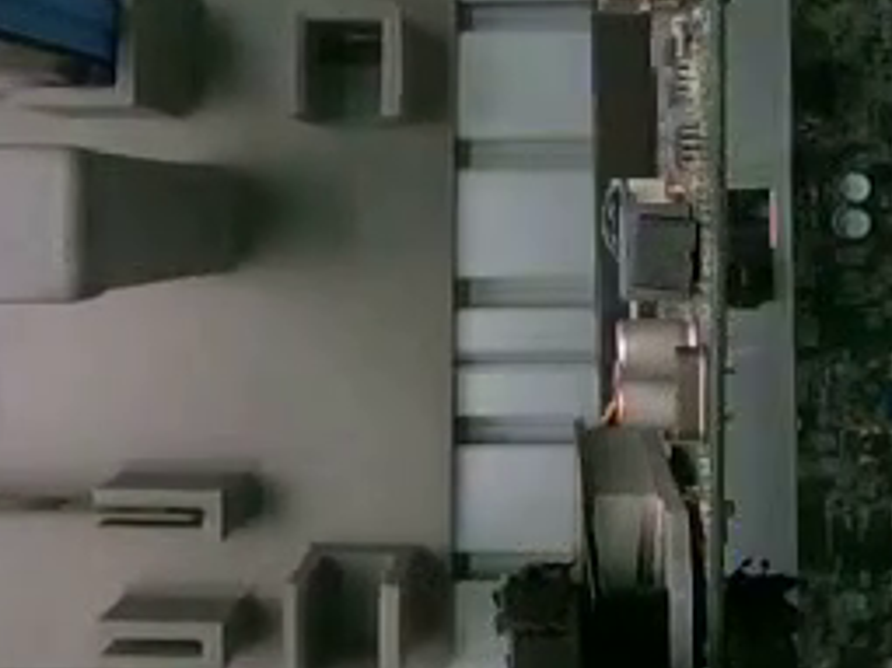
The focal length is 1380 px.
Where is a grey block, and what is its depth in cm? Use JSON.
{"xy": [40, 225], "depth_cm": 25.3}
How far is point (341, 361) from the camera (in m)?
0.39
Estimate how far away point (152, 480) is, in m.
0.38
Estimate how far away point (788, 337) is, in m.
0.23
